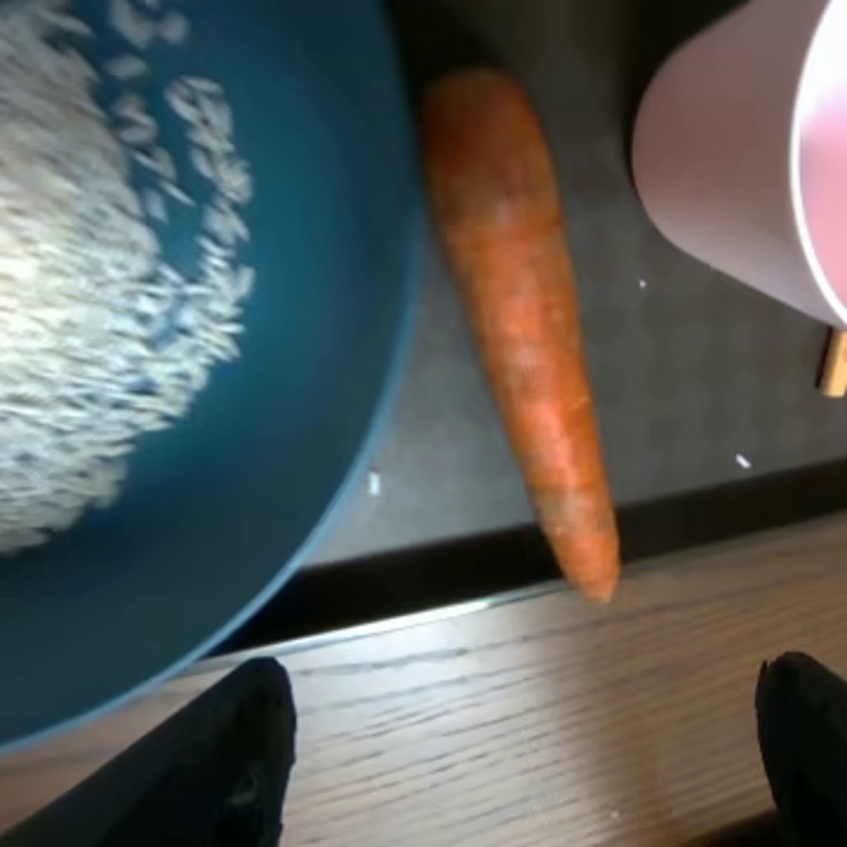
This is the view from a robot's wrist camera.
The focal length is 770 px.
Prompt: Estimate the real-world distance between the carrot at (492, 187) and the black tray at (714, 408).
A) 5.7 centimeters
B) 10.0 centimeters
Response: B)

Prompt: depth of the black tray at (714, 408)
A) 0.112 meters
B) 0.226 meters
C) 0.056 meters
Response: B)

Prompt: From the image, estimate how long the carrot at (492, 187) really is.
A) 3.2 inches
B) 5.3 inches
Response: B)

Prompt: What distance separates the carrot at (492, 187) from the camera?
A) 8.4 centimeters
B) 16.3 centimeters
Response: B)

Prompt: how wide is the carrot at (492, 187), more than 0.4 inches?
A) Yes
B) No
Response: A)

